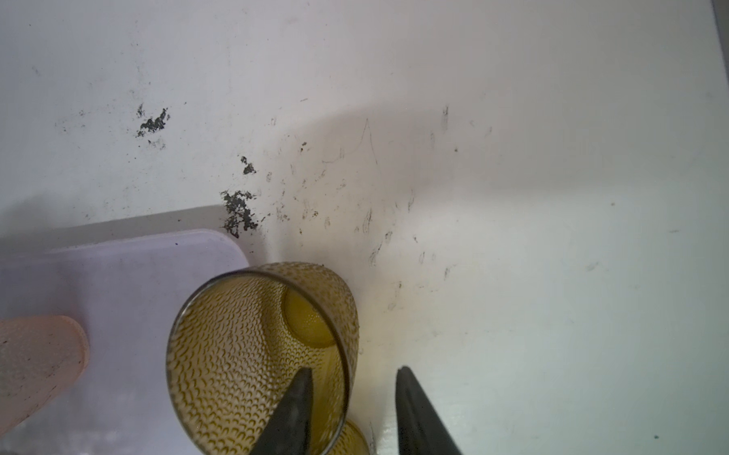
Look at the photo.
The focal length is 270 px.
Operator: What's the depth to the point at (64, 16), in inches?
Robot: around 7.7 in
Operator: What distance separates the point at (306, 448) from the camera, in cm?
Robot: around 8.5 cm
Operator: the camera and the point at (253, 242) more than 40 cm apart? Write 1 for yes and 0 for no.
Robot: 0
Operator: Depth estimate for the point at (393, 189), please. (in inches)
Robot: around 6.6 in
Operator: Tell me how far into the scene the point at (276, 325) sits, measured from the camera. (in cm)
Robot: around 16.6 cm
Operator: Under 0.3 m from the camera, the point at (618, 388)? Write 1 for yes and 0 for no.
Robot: 1
